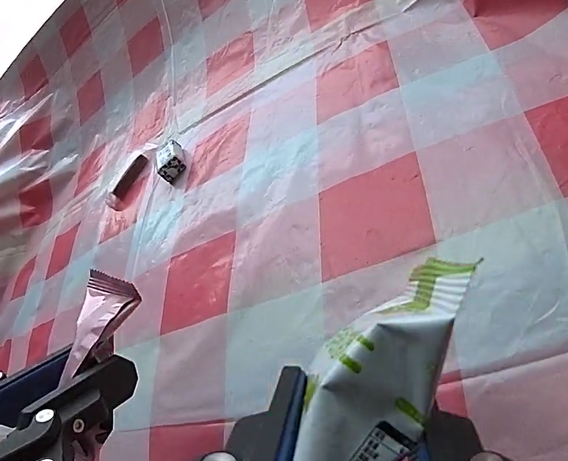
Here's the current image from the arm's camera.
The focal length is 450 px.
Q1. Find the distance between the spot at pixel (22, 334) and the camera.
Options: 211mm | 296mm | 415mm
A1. 415mm

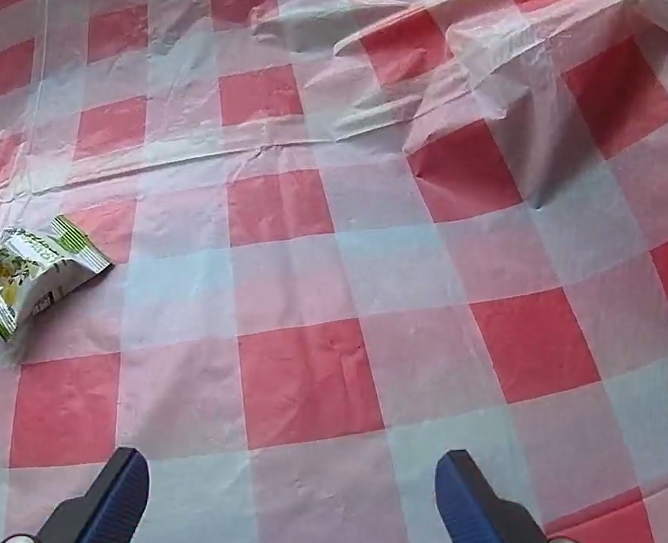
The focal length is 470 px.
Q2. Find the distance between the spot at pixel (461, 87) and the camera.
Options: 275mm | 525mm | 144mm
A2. 275mm

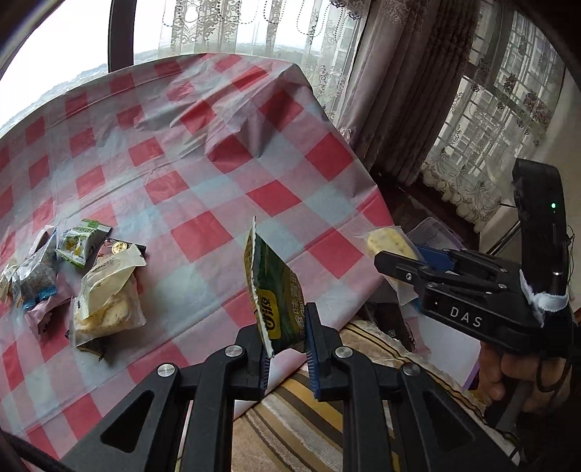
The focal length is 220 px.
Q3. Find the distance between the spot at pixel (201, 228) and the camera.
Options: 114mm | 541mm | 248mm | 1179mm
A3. 248mm

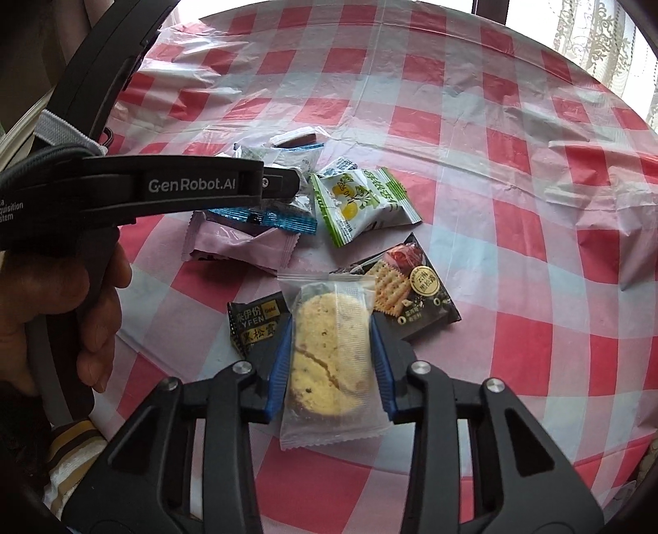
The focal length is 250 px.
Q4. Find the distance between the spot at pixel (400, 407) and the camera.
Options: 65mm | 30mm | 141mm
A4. 65mm

